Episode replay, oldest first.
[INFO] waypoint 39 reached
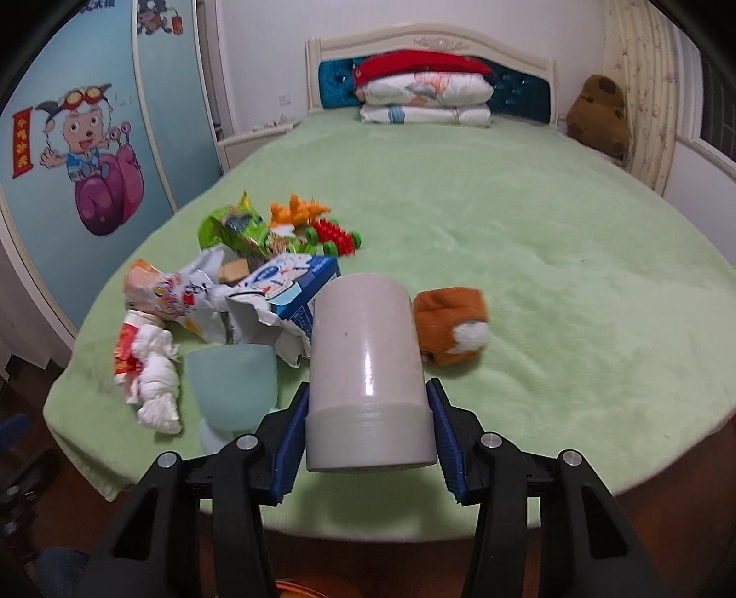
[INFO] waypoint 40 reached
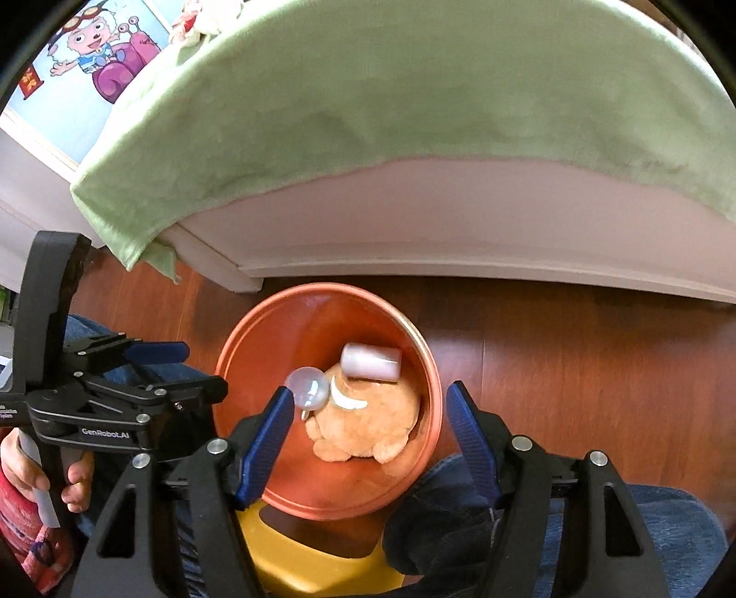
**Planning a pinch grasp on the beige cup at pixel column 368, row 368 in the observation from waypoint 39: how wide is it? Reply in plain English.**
Side to side, the width of the beige cup at pixel column 368, row 368 in the observation from waypoint 39 is about 42 millimeters.

